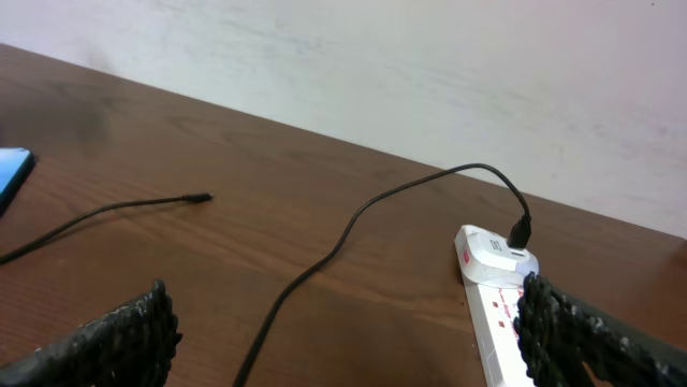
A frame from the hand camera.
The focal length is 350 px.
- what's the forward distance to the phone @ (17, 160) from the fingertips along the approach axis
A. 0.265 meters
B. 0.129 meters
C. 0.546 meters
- A
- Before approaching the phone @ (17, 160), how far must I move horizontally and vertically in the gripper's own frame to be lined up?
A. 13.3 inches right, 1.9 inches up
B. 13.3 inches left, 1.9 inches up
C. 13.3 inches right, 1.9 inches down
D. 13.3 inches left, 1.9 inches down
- D
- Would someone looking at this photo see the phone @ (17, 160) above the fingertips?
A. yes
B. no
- A
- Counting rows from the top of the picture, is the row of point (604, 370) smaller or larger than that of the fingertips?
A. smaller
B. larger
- B
